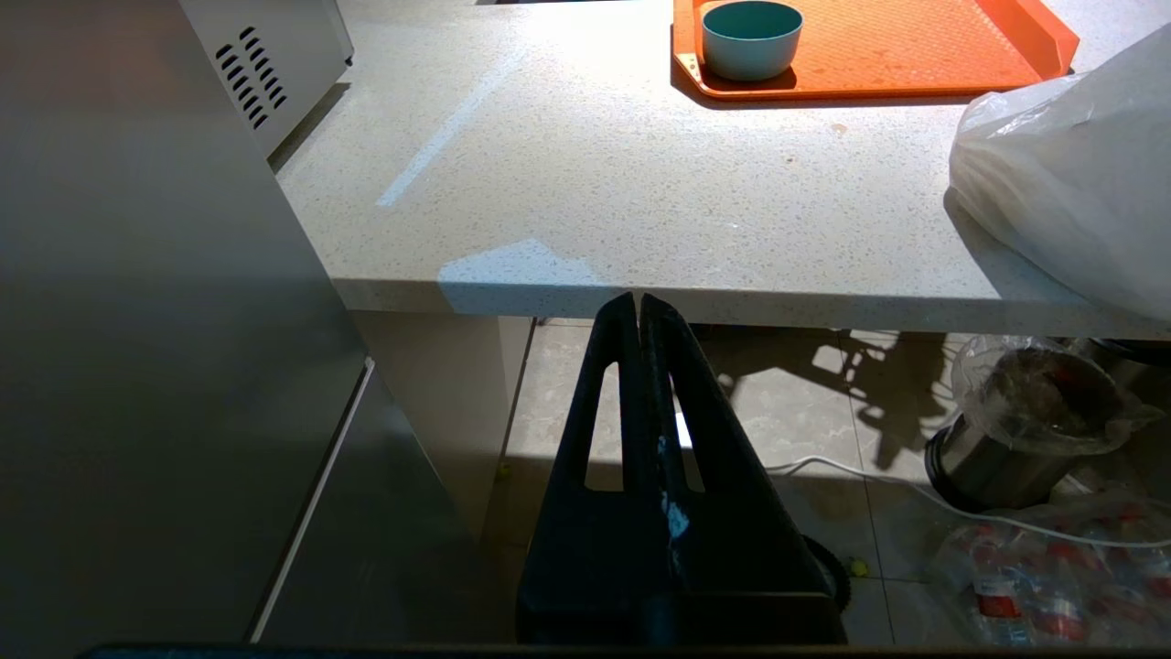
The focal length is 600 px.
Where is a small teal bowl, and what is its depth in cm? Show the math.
Location: (750, 44)
Edge pixels: (703, 40), (797, 40)
Apparent size = 797 - 703 = 94 px
True size ≈ 9.8 cm
Distance = focal length × true size / apparent size = 600 × 9.8 / 94 = 62.6 cm
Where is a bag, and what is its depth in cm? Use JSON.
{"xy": [1063, 140], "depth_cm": 39.5}
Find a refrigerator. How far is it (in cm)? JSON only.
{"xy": [230, 513], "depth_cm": 32.0}
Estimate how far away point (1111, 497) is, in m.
1.024
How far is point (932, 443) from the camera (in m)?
1.190
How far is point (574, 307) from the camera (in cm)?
48.4
